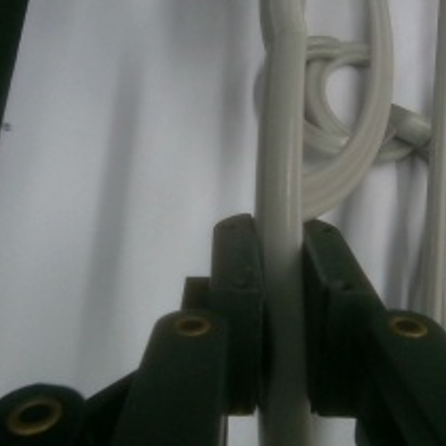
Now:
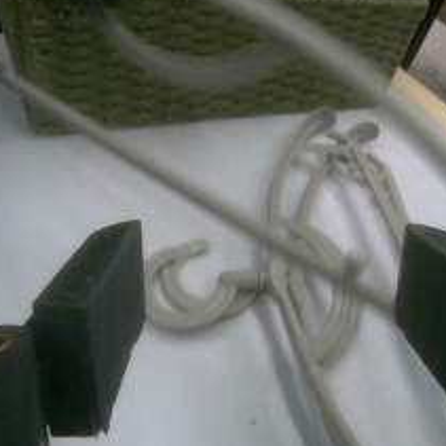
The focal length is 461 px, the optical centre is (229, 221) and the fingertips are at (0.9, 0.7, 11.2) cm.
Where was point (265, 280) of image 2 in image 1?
[429, 138]
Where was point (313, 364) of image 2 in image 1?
[443, 273]
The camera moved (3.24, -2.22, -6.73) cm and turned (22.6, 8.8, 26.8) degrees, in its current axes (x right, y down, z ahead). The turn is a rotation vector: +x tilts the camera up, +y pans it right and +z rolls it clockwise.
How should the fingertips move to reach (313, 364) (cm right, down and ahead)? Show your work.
Same point in image 1: (443, 273)
Lens distortion: small
With the camera's turn undone = (443, 273) rotated by (-22.6, -8.8, -26.8) degrees = (420, 365)
Disparity in x = 420 - 313 = 107 px
Pixels from centre = 420 - 229 = 191 px
Depth = (focal length * move right - pixels from centre * move ahead) / disparity = (461 * 3.24 - 191 * (-6.73)) / 107 = (1493.64 - (-1285.43)) / 107 = 2779.07 / 107 = 26.0 cm
Right of the camera = (x - centre x) * depth / focal length = (313 - 229) * 26.0 / 461 = 4.7 cm
Down from the camera = (y - centre y) * depth / focal length = (364 - 221) * 26.0 / 461 = 8.1 cm
Offset = (right, down, depth) - fingertips = (4.7, 8.1, 26.0) - (0.9, 0.7, 11.2) = (3.8, 7.4, 14.8) cm
If I closed now, would that point be between the fingertips? no
